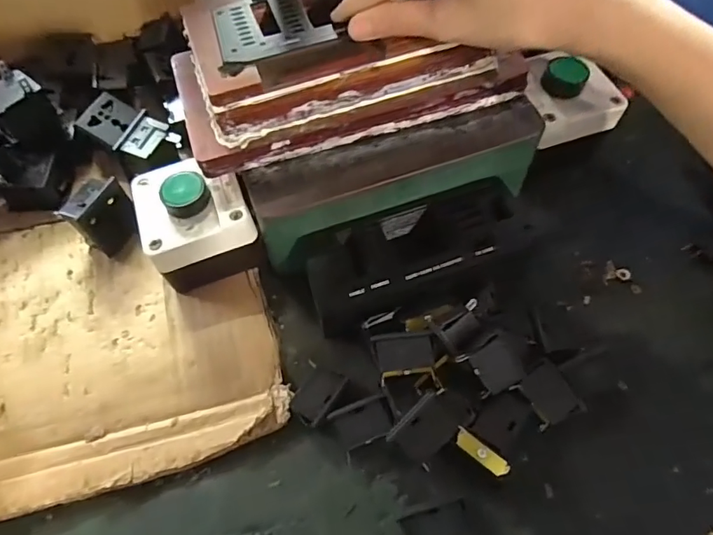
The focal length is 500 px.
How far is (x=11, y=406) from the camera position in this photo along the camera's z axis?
11.68 inches

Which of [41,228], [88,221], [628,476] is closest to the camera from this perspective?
[628,476]

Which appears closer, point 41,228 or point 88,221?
point 88,221

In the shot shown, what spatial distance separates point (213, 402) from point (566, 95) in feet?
1.017

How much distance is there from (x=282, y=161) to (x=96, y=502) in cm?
22.9

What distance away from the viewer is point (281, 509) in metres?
0.273

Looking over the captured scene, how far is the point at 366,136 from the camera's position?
12.62 inches

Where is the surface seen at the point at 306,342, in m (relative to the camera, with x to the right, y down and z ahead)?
(-0.034, 0.049, 0.325)

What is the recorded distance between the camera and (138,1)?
409 millimetres

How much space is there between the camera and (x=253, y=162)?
310 millimetres

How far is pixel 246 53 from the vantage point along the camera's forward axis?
11.15 inches

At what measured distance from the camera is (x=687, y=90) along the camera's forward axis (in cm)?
23.7

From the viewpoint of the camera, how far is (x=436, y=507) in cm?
26.2

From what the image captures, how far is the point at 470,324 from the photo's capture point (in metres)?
0.278

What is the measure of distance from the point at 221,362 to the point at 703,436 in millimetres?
287

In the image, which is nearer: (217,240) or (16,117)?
(217,240)

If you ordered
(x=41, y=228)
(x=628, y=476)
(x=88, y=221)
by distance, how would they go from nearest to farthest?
1. (x=628, y=476)
2. (x=88, y=221)
3. (x=41, y=228)

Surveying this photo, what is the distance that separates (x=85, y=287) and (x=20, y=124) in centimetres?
12.7

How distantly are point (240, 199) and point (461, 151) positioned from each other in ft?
0.477

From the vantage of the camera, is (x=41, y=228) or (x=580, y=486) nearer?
(x=580, y=486)

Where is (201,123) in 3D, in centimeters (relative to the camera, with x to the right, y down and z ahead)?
(-9.4, -8.8, 30.0)

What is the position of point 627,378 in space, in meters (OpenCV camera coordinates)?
(0.163, 0.067, 0.304)
